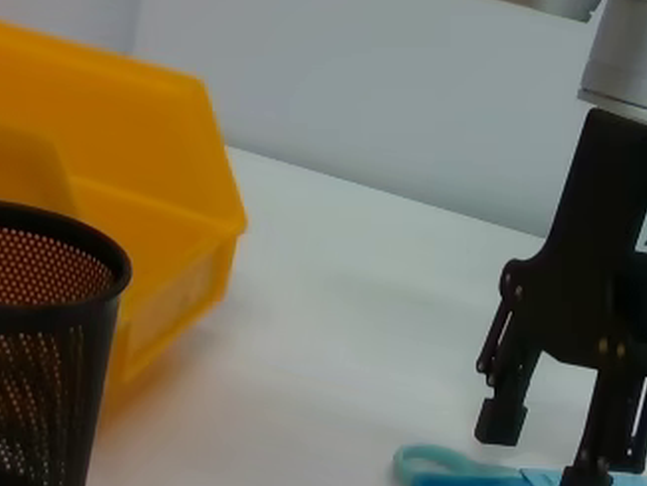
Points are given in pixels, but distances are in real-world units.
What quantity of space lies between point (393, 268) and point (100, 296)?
389mm

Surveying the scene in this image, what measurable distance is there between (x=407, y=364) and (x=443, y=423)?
0.189 ft

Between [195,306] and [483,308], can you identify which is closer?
[195,306]

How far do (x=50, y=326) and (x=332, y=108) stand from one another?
57.1cm

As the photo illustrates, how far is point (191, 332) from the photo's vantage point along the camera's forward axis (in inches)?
22.79

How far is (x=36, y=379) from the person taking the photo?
0.341 meters

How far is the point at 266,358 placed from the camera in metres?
0.568

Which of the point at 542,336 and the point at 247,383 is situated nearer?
the point at 542,336

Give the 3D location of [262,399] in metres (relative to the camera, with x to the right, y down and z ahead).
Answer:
(-0.026, 0.068, 0.529)

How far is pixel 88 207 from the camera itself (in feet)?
1.836

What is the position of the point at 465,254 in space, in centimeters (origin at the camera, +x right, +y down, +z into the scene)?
(9.1, 0.8, 76.9)

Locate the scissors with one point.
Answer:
(522, 485)

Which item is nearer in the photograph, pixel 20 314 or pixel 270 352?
pixel 20 314

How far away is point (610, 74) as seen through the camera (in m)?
0.396

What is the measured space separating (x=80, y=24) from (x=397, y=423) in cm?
42.7

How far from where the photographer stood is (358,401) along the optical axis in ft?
1.790

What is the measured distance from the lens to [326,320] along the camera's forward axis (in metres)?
0.626

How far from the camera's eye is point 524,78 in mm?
839
